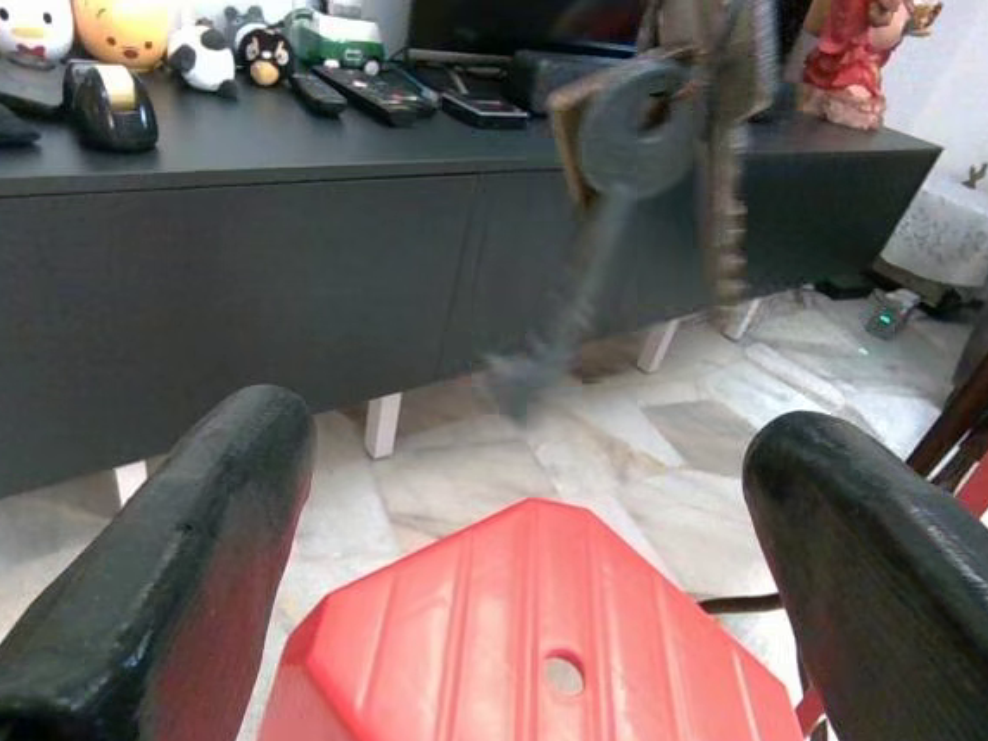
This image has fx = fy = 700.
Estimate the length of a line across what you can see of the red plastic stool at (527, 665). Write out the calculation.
Physical size ≈ 33.6 cm
Opposite edges: (280, 665), (759, 665)
Apparent size = 759 - 280 = 479 px
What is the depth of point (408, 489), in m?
1.22
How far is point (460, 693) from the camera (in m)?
0.43
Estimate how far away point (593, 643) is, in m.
0.49
